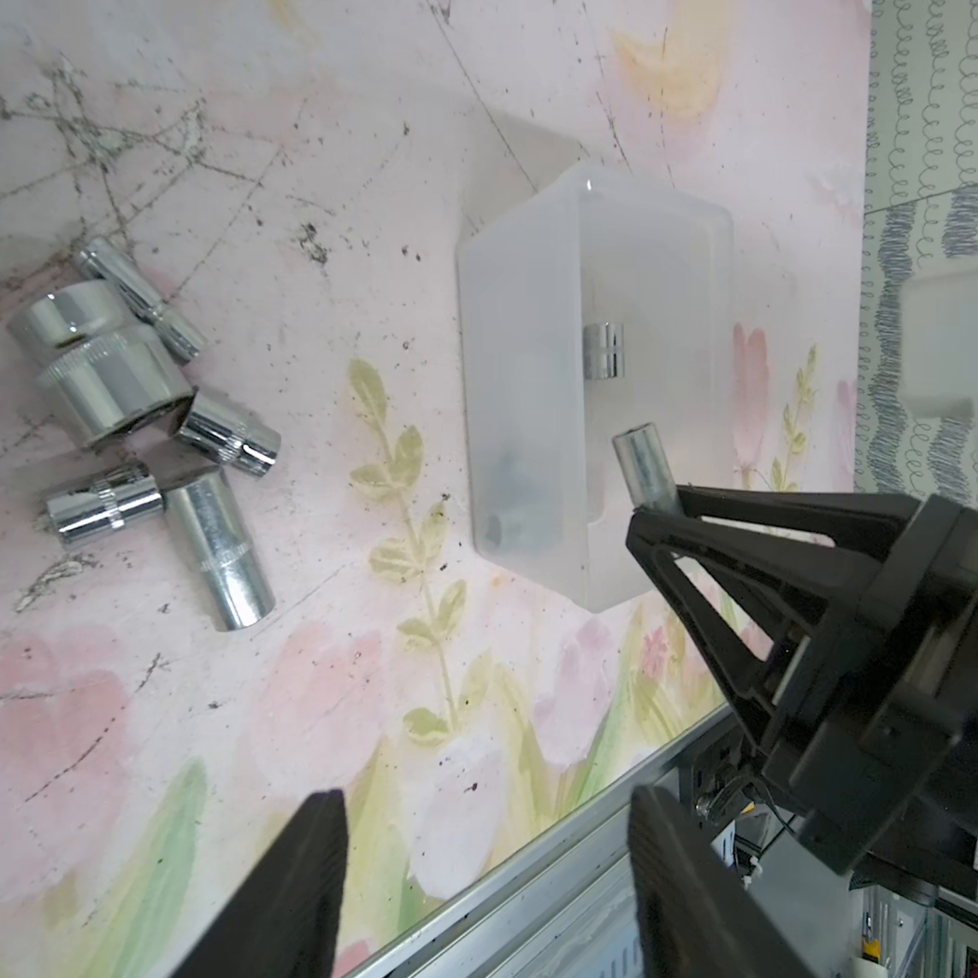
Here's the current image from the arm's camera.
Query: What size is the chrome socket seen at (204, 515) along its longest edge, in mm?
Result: 46 millimetres
